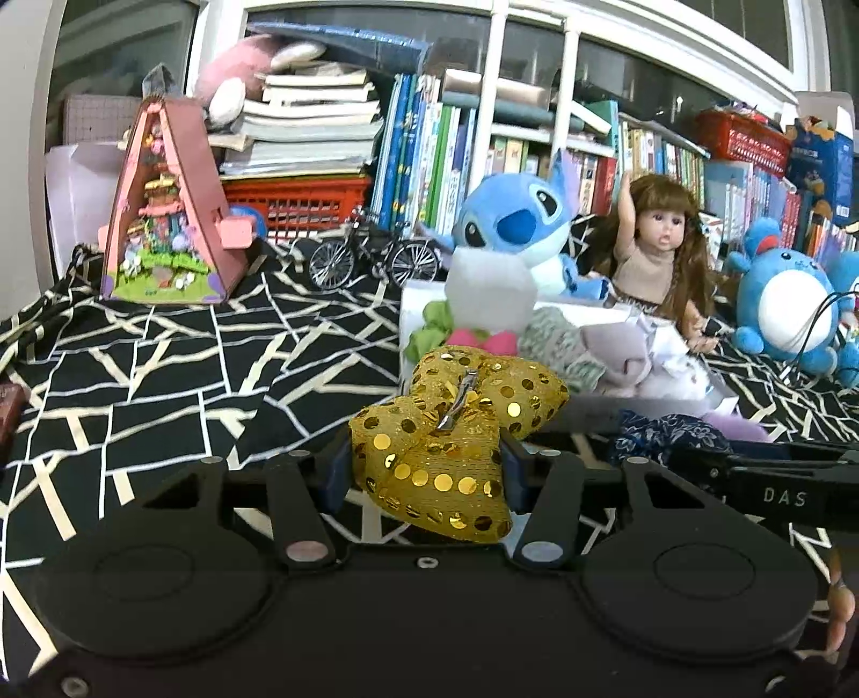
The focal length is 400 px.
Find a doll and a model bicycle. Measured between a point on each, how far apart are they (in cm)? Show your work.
Doll: pixel (648, 246), depth ~ 47.2 cm
Model bicycle: pixel (392, 257), depth ~ 50.3 cm
Gap in the image plane ~ 34.4 cm
Depth gap = 50.3 - 47.2 = 3.1 cm
Distance = sqrt(gap in the image plane**2 + depth gap**2) = sqrt(34.4**2 + 3.1**2) = 34.5 cm
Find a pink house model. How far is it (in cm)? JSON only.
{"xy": [174, 243], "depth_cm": 37.7}
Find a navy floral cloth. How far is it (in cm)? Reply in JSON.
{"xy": [654, 432], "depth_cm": 20.6}
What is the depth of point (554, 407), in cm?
17.7
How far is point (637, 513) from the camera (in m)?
0.065
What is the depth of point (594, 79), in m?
0.683
